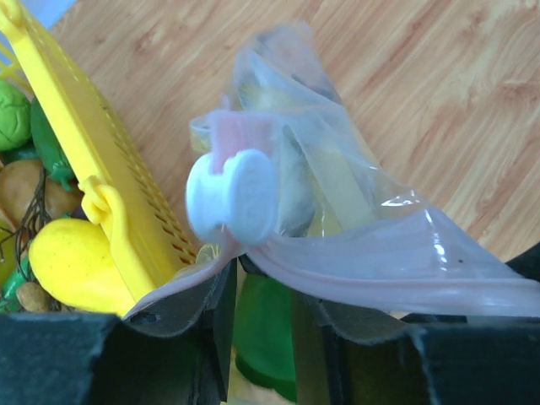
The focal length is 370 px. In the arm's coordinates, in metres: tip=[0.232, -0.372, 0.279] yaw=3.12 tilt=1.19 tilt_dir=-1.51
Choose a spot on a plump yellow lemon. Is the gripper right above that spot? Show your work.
Plump yellow lemon: at (73, 267)
Spot straight below the gripper: (312, 290)
Offset right in the image ≈ -0.145 m
Offset up in the image ≈ 0.003 m
Image right, in the arm's axes = (cos(yaw), sin(yaw)) = (cos(3.12), sin(3.12)) = (-1.000, 0.022)
Image up, in the arm's axes = (-sin(yaw), cos(yaw)) = (-0.022, -1.000)
Move = offset right × image right + offset up × image up = -0.145 × (-1.000, 0.022) + 0.003 × (-0.022, -1.000) = (0.145, -0.006) m
Target = tip + move = (0.232, -0.372) + (0.145, -0.006) = (0.377, -0.378) m
Distance to move = √(0.145² + (-0.006)²) = 0.145 m
Lined up (within 0.02 m)? 0.145 ≥ 0.02, so no
